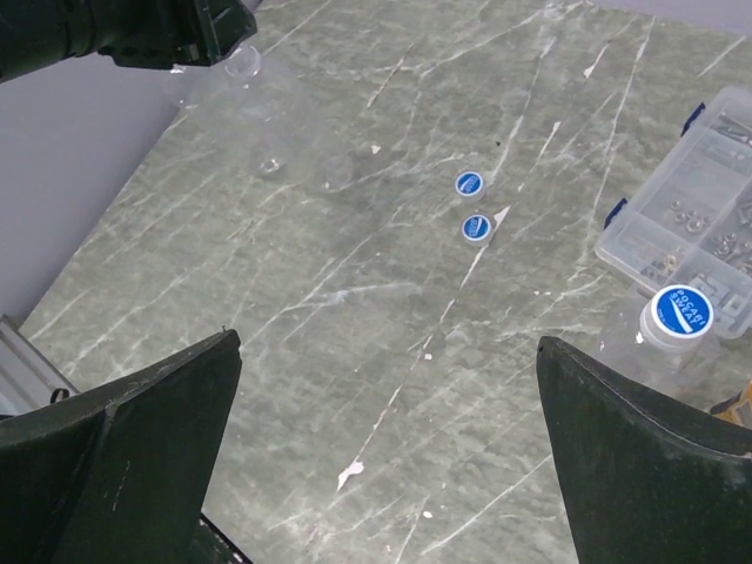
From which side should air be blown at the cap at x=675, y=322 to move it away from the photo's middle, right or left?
left
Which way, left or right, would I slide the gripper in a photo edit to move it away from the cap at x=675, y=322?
left
